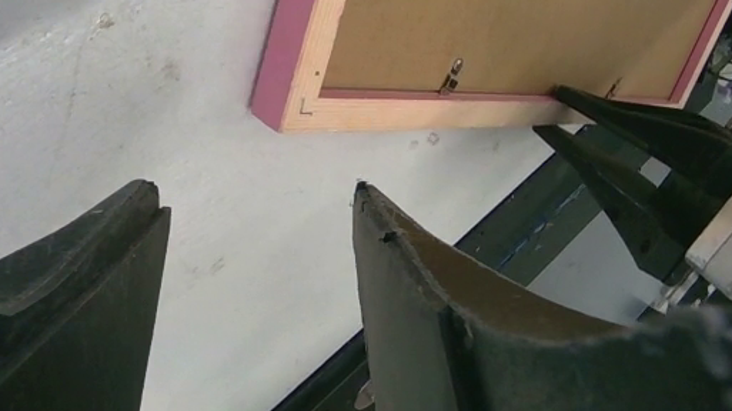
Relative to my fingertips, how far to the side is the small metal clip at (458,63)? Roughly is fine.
4 inches to the right

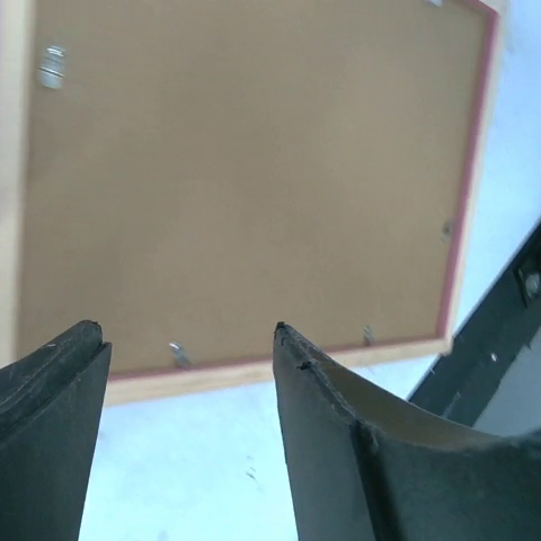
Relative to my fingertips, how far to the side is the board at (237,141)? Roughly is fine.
1 inch to the right

